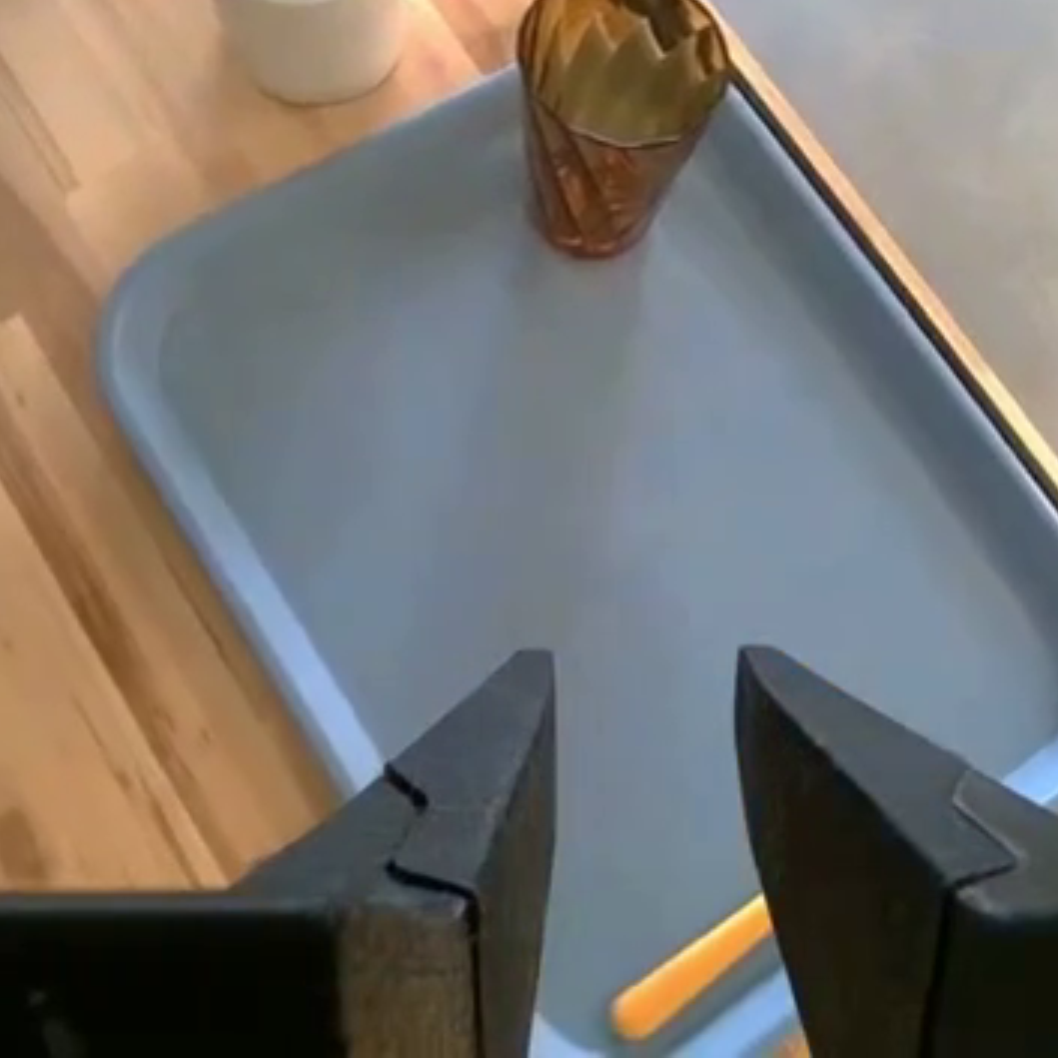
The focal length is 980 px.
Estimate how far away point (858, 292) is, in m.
0.50
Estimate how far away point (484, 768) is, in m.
0.07
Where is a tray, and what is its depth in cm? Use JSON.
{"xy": [642, 460], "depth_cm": 48.1}
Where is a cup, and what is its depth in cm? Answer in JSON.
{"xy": [621, 40], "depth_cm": 40.9}
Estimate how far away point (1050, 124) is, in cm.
162.9
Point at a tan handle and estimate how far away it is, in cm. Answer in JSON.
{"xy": [648, 1002], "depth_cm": 41.4}
